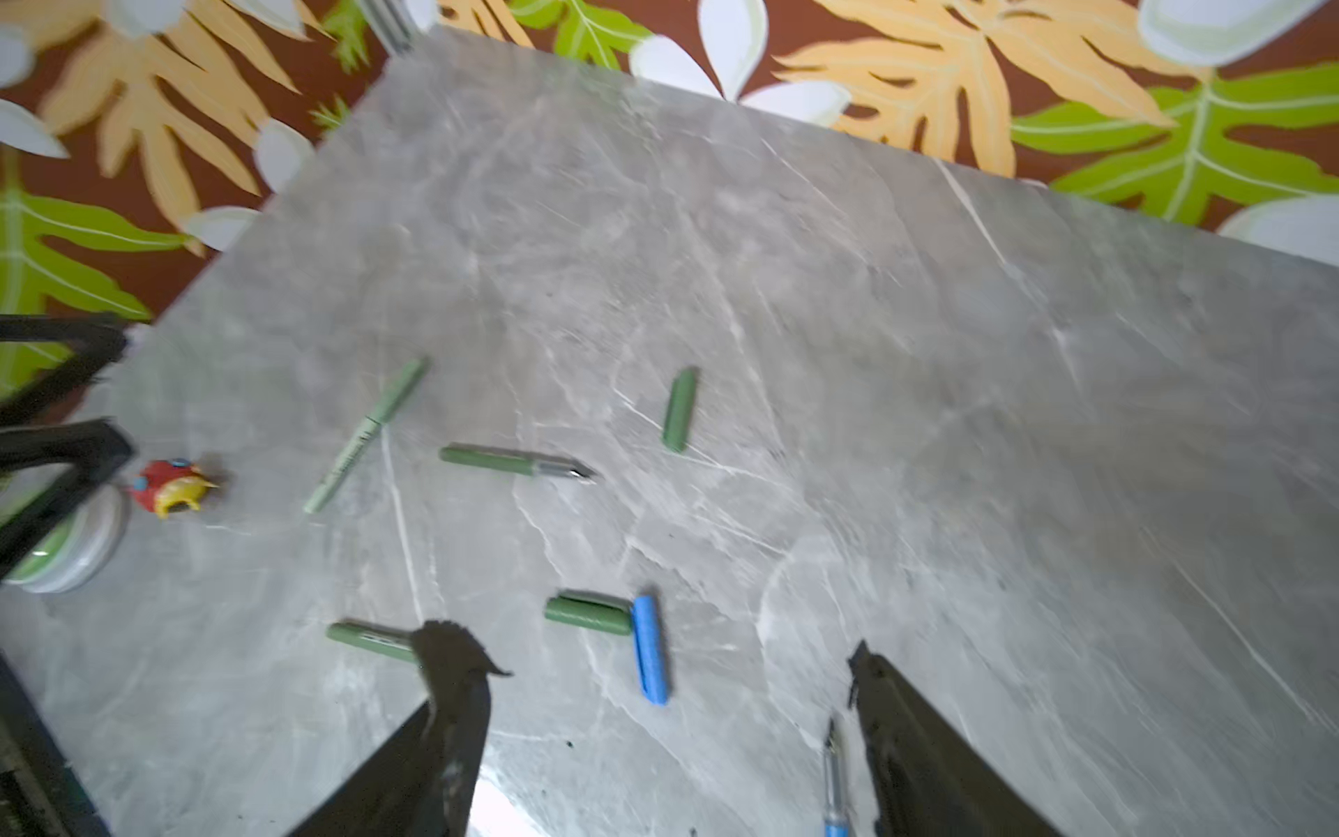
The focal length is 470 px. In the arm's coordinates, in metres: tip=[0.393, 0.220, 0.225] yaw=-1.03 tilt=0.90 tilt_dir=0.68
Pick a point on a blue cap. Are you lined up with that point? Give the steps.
Blue cap: at (651, 647)
Going straight down, the gripper lands at: (723, 653)
Error right in the image ≈ -0.042 m
Error up in the image ≈ 0.003 m
Image right, in the arm's axes = (cos(yaw), sin(yaw)) = (cos(-1.03), sin(-1.03)) = (0.515, -0.857)
Image up, in the arm's axes = (-sin(yaw), cos(yaw)) = (0.857, 0.515)
Move = error right · image right + error up · image up = -0.042 · (0.515, -0.857) + 0.003 · (0.857, 0.515) = (-0.019, 0.038) m
Target = tip + move = (0.393, 0.220) + (-0.019, 0.038) = (0.374, 0.258) m
Distance to move = √((-0.019)² + 0.038²) = 0.042 m
Lined up (within 0.02 m)? 0.042 ≥ 0.02, so no
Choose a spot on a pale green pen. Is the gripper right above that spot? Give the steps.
Pale green pen: at (365, 434)
Going straight down, the gripper lands at: (723, 653)
Error right in the image ≈ -0.280 m
Error up in the image ≈ 0.152 m
Image right, in the arm's axes = (cos(yaw), sin(yaw)) = (cos(-1.03), sin(-1.03)) = (0.515, -0.857)
Image up, in the arm's axes = (-sin(yaw), cos(yaw)) = (0.857, 0.515)
Move = error right · image right + error up · image up = -0.280 · (0.515, -0.857) + 0.152 · (0.857, 0.515) = (-0.014, 0.318) m
Target = tip + move = (0.393, 0.220) + (-0.014, 0.318) = (0.379, 0.538) m
Distance to move = √((-0.014)² + 0.318²) = 0.318 m
Lined up (within 0.02 m)? 0.318 ≥ 0.02, so no
